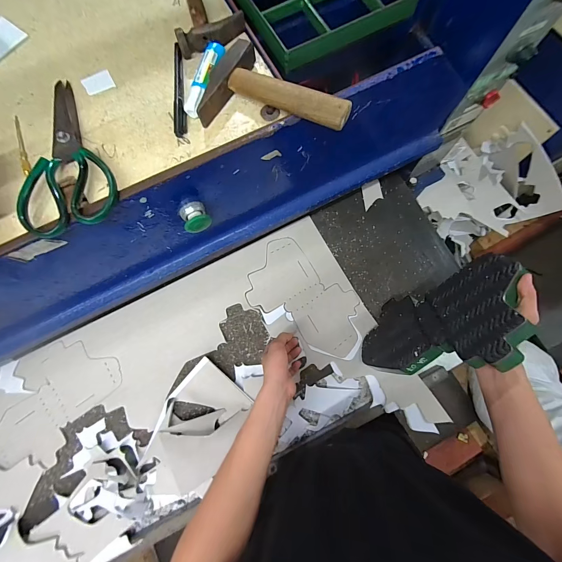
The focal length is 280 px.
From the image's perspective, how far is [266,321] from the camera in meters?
0.60

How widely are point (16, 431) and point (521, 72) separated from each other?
1.62 metres

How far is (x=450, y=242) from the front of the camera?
1.18 meters

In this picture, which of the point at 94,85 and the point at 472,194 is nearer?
the point at 94,85

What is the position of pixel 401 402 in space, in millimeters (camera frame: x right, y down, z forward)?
(244, 245, 568)

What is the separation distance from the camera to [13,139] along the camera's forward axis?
35.0 centimetres

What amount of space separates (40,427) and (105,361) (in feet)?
0.54

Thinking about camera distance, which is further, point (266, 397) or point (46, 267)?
point (266, 397)

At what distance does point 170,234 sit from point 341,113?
28.6cm

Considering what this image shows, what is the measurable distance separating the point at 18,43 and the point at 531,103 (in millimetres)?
1289

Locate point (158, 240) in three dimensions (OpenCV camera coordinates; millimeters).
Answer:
(-186, -61, 427)

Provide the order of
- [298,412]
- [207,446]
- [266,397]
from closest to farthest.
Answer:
1. [266,397]
2. [207,446]
3. [298,412]

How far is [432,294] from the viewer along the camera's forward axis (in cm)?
49.0

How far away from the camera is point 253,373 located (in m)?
0.58

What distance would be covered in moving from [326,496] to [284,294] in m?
0.36

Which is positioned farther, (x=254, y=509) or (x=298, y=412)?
(x=298, y=412)

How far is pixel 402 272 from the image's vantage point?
0.63 m

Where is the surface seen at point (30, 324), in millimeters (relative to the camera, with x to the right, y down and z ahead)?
(-418, 73, 468)

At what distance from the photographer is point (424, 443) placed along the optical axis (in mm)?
1254

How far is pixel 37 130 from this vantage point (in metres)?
0.35

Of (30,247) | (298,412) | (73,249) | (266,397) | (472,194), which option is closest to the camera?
(30,247)

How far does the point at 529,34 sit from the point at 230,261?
0.60 m

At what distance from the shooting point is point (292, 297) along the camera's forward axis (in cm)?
61.3
